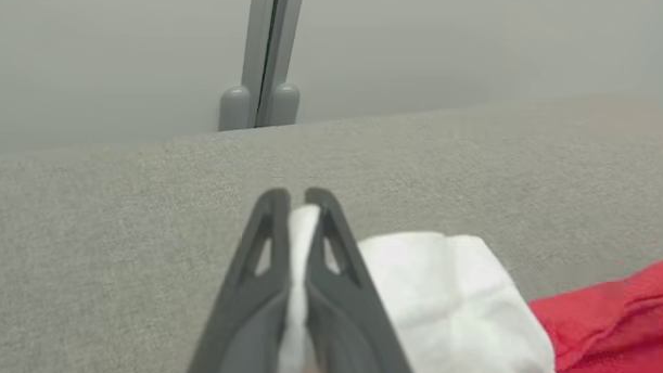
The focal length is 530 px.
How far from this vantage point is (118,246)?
271 millimetres

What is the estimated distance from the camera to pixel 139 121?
25.17 inches

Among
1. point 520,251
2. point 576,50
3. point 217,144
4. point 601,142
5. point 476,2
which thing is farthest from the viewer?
point 576,50

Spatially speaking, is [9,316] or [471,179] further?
[471,179]

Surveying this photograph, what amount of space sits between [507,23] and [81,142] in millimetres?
619

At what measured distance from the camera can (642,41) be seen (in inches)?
37.99

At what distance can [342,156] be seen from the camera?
15.06 inches

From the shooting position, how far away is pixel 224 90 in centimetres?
66.5

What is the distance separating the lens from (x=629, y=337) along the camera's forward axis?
277mm

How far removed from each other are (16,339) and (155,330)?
0.188ft

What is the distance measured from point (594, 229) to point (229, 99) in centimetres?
45.6

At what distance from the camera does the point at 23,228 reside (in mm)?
271

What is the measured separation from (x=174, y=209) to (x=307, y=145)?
123mm

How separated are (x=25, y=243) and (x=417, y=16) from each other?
0.593m

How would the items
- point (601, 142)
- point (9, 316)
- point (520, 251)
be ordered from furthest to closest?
1. point (601, 142)
2. point (520, 251)
3. point (9, 316)

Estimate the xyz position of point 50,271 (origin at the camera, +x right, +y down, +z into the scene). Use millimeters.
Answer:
(-136, 41, 251)

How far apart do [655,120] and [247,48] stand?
0.457 m

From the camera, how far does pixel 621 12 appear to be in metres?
0.888

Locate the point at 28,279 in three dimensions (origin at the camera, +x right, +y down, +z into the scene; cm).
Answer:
(-14.3, 4.4, 24.5)

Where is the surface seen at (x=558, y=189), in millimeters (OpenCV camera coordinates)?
(166, 2, 395)

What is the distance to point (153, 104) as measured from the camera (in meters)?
0.632

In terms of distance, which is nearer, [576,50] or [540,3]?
[540,3]

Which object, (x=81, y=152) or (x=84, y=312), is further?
(x=81, y=152)
